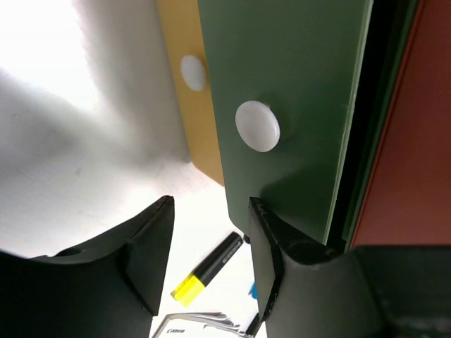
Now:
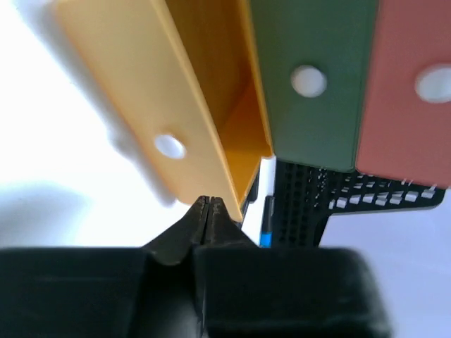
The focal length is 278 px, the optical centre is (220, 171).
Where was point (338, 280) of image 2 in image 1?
on the gripper
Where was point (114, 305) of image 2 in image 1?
on the gripper
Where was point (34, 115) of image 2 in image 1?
out of view
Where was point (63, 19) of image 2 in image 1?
out of view
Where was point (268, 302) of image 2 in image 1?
on the gripper
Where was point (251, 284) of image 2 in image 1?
on the gripper
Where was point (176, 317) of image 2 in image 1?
on the gripper
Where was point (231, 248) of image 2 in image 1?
on the gripper
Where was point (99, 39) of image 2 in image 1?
out of view
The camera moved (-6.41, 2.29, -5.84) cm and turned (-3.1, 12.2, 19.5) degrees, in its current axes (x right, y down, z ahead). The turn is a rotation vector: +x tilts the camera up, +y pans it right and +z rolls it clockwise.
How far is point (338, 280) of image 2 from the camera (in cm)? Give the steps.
Same point in image 1: it moves with the camera, so can't triangulate
Estimated depth ≈ 3.1 cm
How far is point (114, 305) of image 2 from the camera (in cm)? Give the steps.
Same point in image 1: it moves with the camera, so can't triangulate
Estimated depth ≈ 3.0 cm
